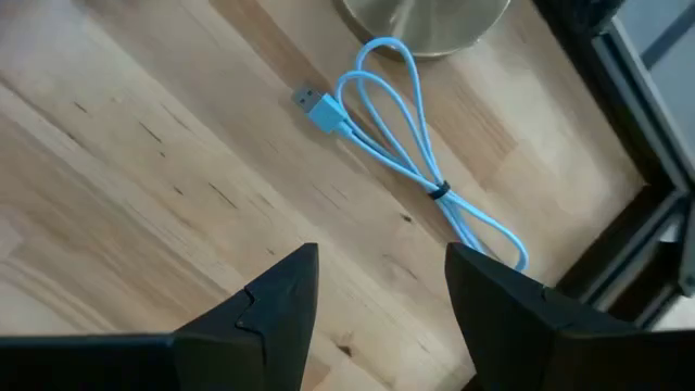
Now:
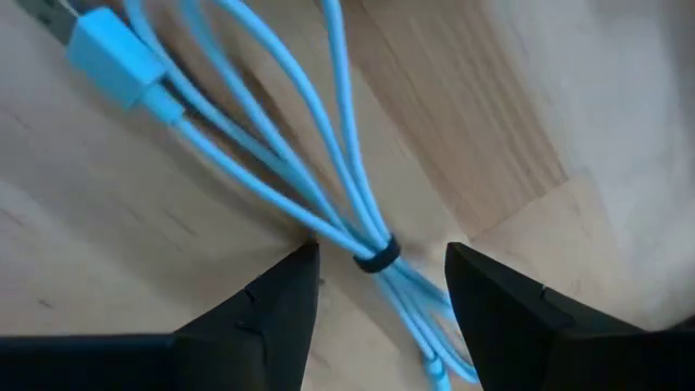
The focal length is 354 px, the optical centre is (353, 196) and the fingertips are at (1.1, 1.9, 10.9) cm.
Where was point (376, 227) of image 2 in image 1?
[437, 175]
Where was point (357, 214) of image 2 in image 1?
[428, 168]
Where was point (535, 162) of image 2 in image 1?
[500, 137]
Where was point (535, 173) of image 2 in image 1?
[501, 143]
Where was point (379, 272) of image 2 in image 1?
[439, 198]
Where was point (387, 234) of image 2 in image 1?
[443, 178]
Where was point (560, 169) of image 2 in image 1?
[512, 139]
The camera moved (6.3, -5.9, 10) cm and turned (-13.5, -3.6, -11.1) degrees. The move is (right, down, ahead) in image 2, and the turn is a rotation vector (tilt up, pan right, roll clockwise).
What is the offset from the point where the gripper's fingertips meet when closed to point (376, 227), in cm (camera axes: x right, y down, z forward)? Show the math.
Same point in image 1: (437, 175)
Lens distortion: small
Without the rotation = (437, 175) rotated by (13.5, 3.6, 11.1) degrees = (475, 108)
Shift in y = 108 - 227 = -119 px
Pixels from centre = 108 - 196 = -88 px
Depth = (focal length * move down - pixels from centre * move ahead) / shift = (354 * (-5.9) - (-88) * 10) / (-119) = (-2088.6 - (-880)) / (-119) = -1208.6 / (-119) = 10.2 cm
Right of the camera = (x - centre x) * depth / focal length = (376 - 353) * 10.2 / 354 = 0.7 cm
Down from the camera = (y - centre y) * depth / focal length = (227 - 196) * 10.2 / 354 = 0.9 cm
Offset = (right, down, depth) - fingertips = (0.7, 0.9, 10.2) - (1.1, 1.9, 10.9) = (-0.4, -1.0, -0.7) cm
Between the fingers? maybe
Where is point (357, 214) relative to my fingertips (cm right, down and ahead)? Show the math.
Same point in image 1: (428, 168)
Lens distortion: small
Without the rotation = (428, 168) rotated by (13.5, 3.6, 11.1) degrees = (468, 99)
Shift in y = 99 - 214 = -115 px
Pixels from centre = 99 - 196 = -97 px
Depth = (focal length * move down - pixels from centre * move ahead) / shift = (354 * (-5.9) - (-97) * 10) / (-115) = (-2088.6 - (-970)) / (-115) = -1118.6 / (-115) = 9.7 cm
Right of the camera = (x - centre x) * depth / focal length = (357 - 353) * 9.7 / 354 = 0.1 cm
Down from the camera = (y - centre y) * depth / focal length = (214 - 196) * 9.7 / 354 = 0.5 cm
Offset = (right, down, depth) - fingertips = (0.1, 0.5, 9.7) - (1.1, 1.9, 10.9) = (-1.0, -1.4, -1.2) cm
Between the fingers? maybe
